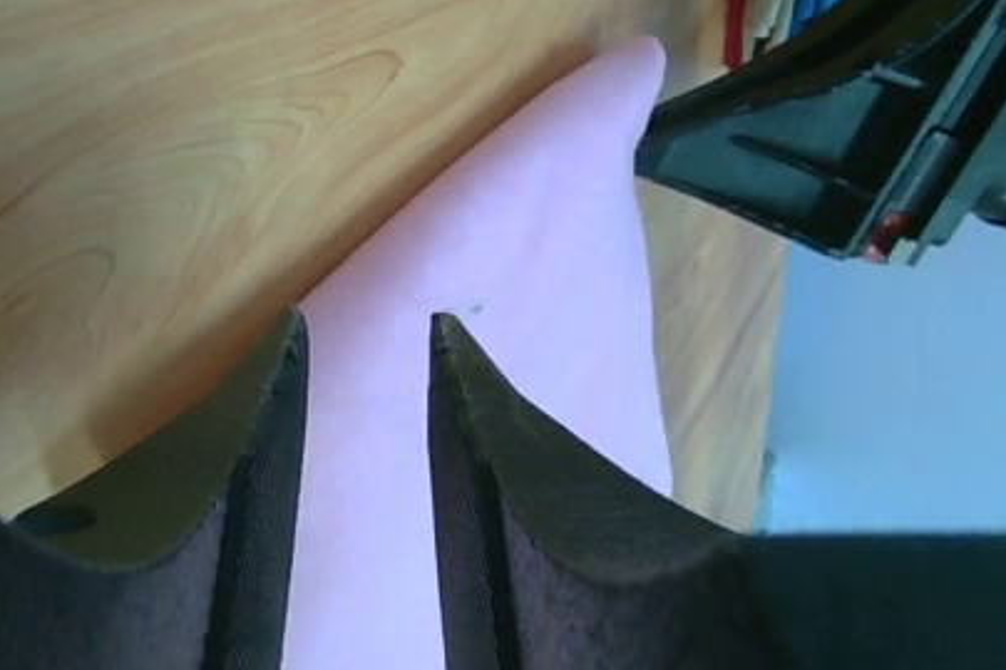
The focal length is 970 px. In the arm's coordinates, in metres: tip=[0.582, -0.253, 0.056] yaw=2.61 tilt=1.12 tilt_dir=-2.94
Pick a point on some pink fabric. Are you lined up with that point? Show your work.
Pink fabric: at (522, 244)
Spot straight below the gripper: (188, 294)
Offset right in the picture ≈ 0.102 m
Offset up in the picture ≈ -0.011 m (measured parallel to the ground, though from here the point appears above the landing spot)
Picture right, in the arm's axes = (cos(yaw), sin(yaw)) = (cos(2.61), sin(2.61)) = (-0.862, 0.507)
Picture up, in the arm's axes = (-sin(yaw), cos(yaw)) = (-0.507, -0.862)
Move = offset right × picture right + offset up × picture up = 0.102 × (-0.862, 0.507) + (-0.011) × (-0.507, -0.862) = (-0.082, 0.061) m
Target = tip + move = (0.582, -0.253) + (-0.082, 0.061) = (0.500, -0.192) m
Distance to move = √((-0.082)² + 0.061²) = 0.102 m
Lined up (within 0.02 m)? 0.102 ≥ 0.02, so no
